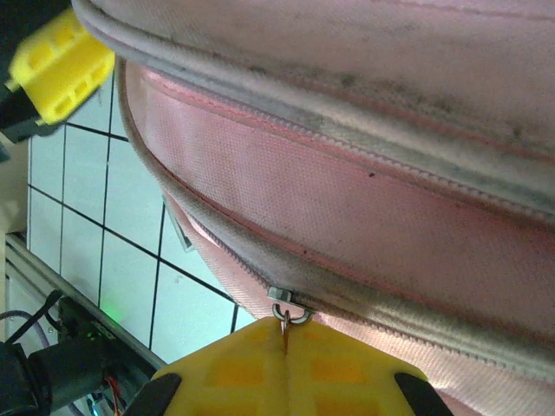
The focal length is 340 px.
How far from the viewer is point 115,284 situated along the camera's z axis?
367 mm

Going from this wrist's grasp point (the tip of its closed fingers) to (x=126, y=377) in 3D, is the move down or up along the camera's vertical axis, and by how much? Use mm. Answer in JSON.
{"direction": "down", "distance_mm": 141}

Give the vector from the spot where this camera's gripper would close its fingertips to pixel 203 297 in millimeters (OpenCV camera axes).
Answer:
(-64, 38, 193)

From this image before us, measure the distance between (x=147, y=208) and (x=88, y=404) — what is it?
0.274 m

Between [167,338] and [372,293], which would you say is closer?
[372,293]

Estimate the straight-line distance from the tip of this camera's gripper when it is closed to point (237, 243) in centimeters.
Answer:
2.9

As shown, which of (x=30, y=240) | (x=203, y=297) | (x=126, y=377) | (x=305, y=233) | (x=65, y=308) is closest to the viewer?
(x=305, y=233)

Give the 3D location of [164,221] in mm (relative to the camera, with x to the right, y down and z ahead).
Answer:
(-102, 9, 308)

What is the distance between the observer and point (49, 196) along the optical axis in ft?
1.473

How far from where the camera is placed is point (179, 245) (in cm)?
29.9

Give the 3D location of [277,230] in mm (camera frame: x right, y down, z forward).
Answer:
(0, 5, 88)

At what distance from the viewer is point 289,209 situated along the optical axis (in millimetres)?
86

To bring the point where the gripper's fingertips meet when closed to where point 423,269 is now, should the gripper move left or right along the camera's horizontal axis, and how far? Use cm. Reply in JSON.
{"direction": "right", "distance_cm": 2.9}

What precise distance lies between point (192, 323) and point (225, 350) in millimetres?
244

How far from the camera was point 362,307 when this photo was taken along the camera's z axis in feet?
0.252

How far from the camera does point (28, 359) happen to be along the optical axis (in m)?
0.340

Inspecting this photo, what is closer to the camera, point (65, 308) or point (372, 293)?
point (372, 293)

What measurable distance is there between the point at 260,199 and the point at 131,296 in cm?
31.3

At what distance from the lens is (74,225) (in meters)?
0.412

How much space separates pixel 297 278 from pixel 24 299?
23.71 inches

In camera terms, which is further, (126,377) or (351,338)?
(126,377)

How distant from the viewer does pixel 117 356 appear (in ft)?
1.196

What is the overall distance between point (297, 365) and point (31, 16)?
0.127 metres

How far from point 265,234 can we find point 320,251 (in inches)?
0.62

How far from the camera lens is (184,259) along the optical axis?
0.296 meters

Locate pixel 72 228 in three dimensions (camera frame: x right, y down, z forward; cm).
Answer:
(-25.1, 2.0, 41.6)

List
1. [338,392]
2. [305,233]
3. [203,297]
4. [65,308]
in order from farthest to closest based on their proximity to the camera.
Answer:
[65,308] > [203,297] > [305,233] > [338,392]
